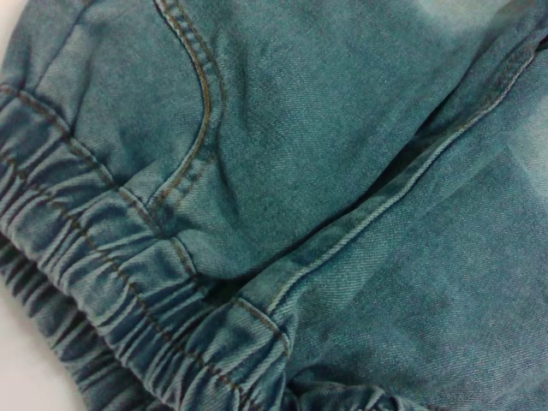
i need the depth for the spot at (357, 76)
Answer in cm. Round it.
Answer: approximately 26 centimeters
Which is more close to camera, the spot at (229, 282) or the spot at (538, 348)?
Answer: the spot at (229, 282)
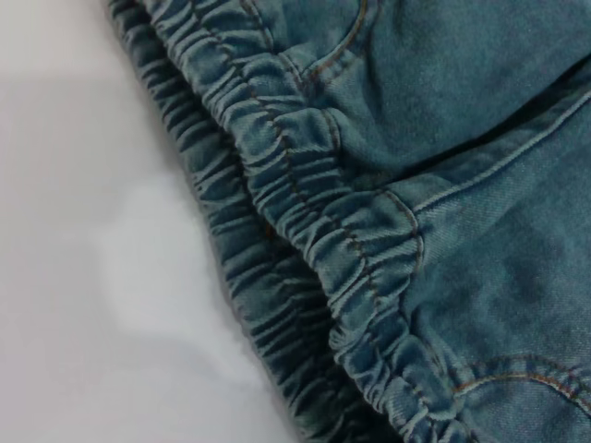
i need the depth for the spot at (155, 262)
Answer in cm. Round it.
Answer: approximately 20 centimeters
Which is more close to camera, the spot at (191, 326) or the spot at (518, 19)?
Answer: the spot at (191, 326)
